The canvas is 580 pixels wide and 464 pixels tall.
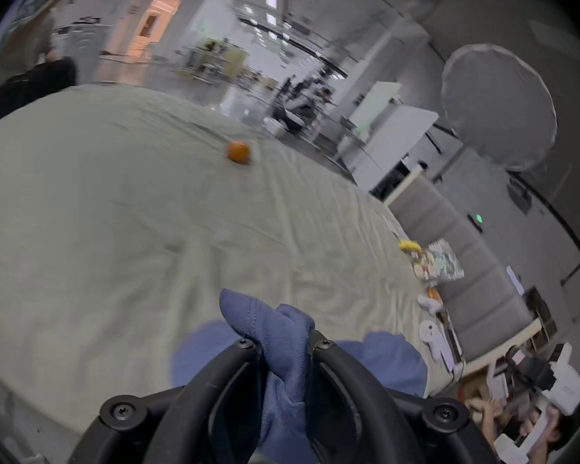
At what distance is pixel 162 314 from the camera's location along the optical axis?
0.668 ft

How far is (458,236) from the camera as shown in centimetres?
78.8

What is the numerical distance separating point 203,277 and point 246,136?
73.1 cm

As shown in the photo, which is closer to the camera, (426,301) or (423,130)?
(426,301)

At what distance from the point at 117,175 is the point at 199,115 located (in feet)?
1.978

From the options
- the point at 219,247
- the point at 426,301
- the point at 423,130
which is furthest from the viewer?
the point at 423,130

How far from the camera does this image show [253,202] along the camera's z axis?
0.489 meters

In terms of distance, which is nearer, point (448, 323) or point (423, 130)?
point (448, 323)

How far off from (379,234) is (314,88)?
369.4 cm

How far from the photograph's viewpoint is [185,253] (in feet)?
0.934

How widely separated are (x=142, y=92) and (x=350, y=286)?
1.189 metres

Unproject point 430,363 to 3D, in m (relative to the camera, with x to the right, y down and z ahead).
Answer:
(0.420, 0.379, 0.424)

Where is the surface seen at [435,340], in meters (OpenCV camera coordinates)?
(0.443, 0.320, 0.456)

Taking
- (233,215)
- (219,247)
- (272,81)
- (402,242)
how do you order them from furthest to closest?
1. (272,81)
2. (402,242)
3. (233,215)
4. (219,247)

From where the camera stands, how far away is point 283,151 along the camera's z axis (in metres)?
0.944

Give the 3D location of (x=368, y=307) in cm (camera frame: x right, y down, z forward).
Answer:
(19.2, 17.9, 44.9)

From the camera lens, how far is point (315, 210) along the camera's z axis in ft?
2.148

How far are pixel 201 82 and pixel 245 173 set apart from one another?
537.7 cm

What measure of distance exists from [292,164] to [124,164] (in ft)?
2.176

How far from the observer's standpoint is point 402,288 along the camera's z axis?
2.071 feet

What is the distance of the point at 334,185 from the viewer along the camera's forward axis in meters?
1.001

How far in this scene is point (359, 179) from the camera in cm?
321.2

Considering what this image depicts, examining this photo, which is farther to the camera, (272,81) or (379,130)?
(272,81)
